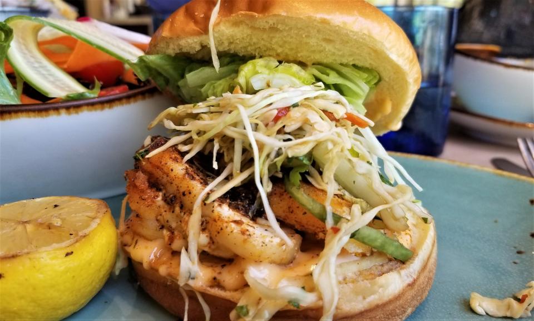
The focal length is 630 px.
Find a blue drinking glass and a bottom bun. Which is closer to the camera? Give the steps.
Blue drinking glass: pixel (434, 80), depth ≈ 42.3 cm
Bottom bun: pixel (226, 307), depth ≈ 23.6 cm
Compare the depths: 23.6 < 42.3
Closer: bottom bun
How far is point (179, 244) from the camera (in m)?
0.244
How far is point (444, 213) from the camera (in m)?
0.317
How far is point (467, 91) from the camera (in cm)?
49.3
